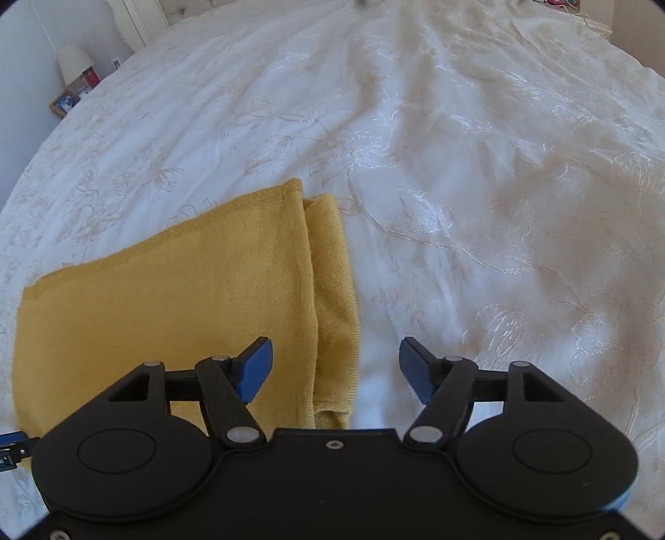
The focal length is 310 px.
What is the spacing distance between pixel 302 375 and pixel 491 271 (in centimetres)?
12.8

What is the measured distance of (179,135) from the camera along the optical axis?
34.2 centimetres

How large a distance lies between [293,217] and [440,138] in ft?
0.478

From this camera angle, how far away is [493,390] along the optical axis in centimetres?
8.3

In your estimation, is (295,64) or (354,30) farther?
(354,30)

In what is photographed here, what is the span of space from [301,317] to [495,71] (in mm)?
375

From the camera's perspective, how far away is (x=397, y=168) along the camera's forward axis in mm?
232

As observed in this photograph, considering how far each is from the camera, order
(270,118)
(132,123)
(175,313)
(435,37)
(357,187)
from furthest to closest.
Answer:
1. (132,123)
2. (435,37)
3. (270,118)
4. (357,187)
5. (175,313)

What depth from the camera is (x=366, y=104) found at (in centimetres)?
29.2

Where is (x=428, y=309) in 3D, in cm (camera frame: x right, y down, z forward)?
(5.3, 2.1, 17.3)

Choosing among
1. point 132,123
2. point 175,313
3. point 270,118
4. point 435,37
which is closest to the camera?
point 175,313

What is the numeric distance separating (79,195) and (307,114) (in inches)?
14.65

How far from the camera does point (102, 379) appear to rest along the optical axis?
0.186 m

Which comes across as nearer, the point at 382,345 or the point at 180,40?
the point at 382,345

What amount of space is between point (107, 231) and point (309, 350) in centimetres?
27.8

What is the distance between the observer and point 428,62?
32.8 centimetres

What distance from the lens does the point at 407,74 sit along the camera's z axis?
1.041ft

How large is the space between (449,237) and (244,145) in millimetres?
218

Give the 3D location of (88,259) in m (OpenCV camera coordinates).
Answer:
(-0.277, -0.016, 0.263)

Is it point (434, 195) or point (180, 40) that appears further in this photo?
point (180, 40)

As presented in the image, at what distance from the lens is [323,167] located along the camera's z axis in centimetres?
24.4

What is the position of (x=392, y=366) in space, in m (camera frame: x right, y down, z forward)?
(0.031, 0.052, 0.164)

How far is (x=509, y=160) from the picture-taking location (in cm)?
20.8
